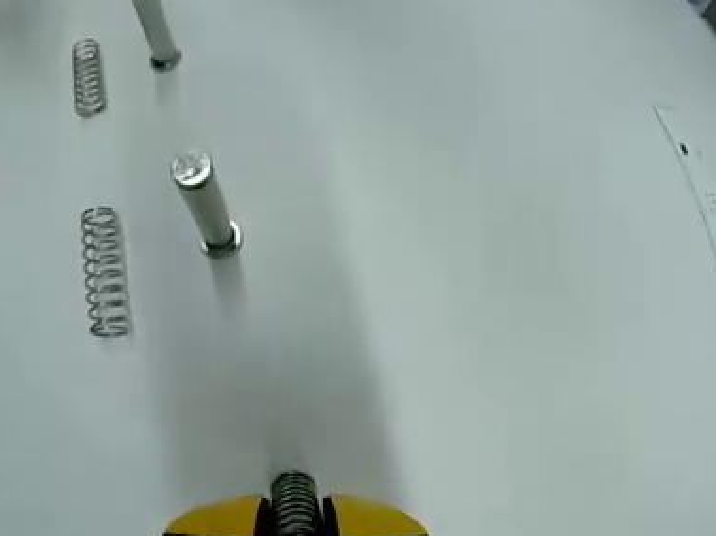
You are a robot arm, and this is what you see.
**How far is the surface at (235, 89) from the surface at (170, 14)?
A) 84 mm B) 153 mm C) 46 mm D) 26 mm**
A

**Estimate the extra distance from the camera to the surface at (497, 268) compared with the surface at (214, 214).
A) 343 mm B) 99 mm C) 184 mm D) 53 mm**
D

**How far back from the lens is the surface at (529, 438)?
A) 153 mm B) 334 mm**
A

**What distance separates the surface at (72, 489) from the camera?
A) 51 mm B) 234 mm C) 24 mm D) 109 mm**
D

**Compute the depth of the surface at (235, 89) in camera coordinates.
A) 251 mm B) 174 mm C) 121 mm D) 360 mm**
B

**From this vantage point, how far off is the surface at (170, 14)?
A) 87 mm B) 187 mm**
B

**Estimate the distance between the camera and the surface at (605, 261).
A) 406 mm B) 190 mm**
B

